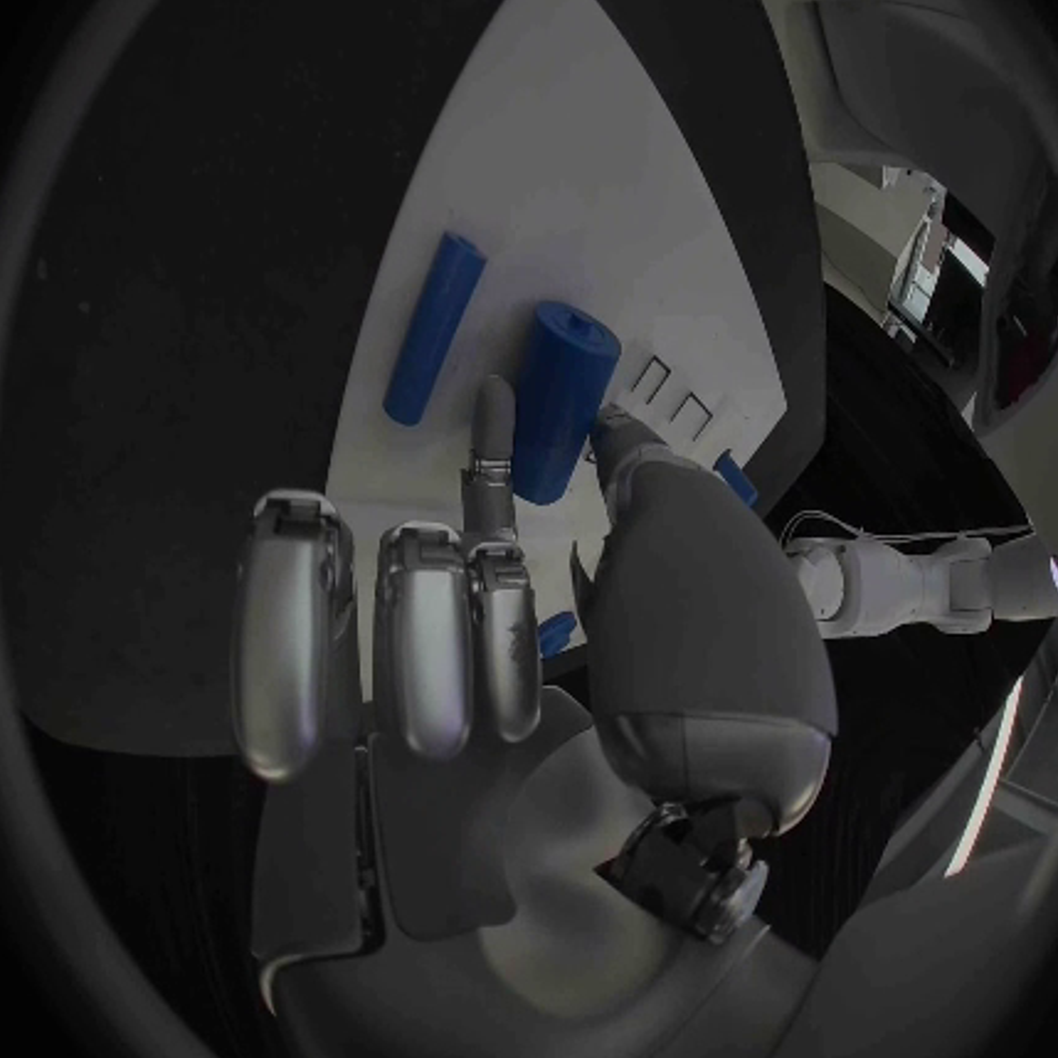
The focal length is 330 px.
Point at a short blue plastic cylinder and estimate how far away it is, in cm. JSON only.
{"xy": [561, 400], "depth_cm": 11.1}
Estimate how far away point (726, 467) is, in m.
0.26
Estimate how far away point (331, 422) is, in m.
0.10
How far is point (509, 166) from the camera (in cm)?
7.9
